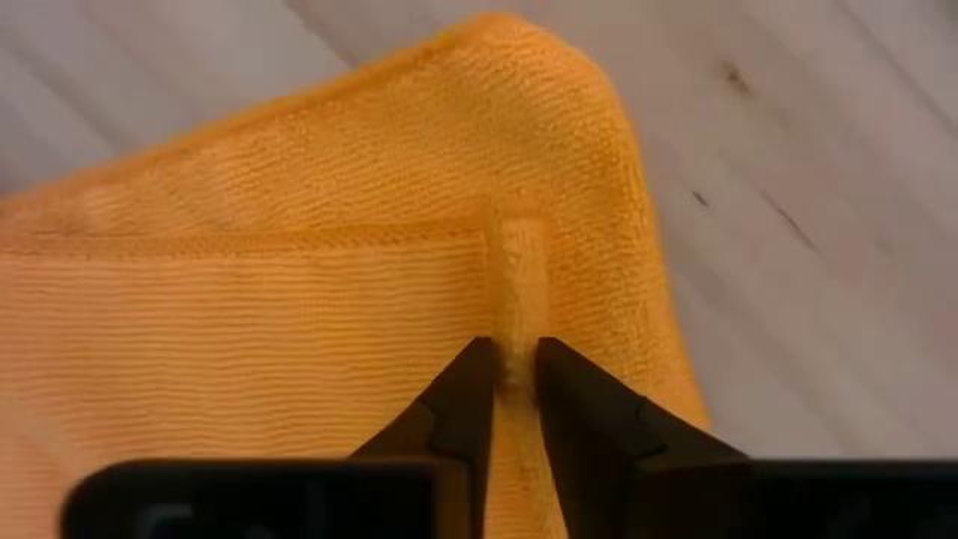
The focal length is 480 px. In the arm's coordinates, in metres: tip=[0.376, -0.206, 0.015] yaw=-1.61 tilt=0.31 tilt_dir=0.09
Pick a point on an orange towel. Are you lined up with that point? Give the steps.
Orange towel: pixel (255, 276)
Spot straight below the gripper: (520, 355)
Gap right in the image ~ -0.063 m
Gap up in the image ~ 0.017 m
Image right, in the arm's axes = (cos(yaw), sin(yaw)) = (cos(-1.61), sin(-1.61)) = (-0.039, -0.999)
Image up, in the arm's axes = (-sin(yaw), cos(yaw)) = (0.999, -0.039)
Move = gap right * image right + gap up * image up = -0.063 * (-0.039, -0.999) + 0.017 * (0.999, -0.039) = (0.019, 0.062) m
New position = tip + move = (0.376, -0.206) + (0.019, 0.062) = (0.395, -0.144) m
Length of the move = sqrt(0.019**2 + 0.062**2) = 0.065 m
Lined up (within 0.02 m)? 0.065 >= 0.02, so no
